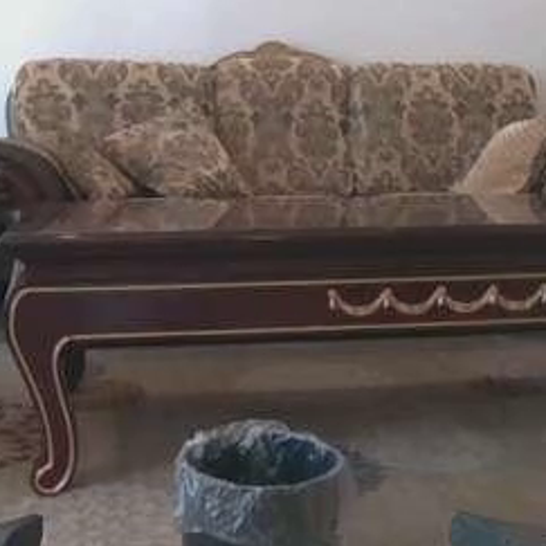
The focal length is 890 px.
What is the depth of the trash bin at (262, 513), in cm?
113.1
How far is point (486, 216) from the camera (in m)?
1.854
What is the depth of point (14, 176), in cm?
270.9
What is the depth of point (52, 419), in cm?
169.0
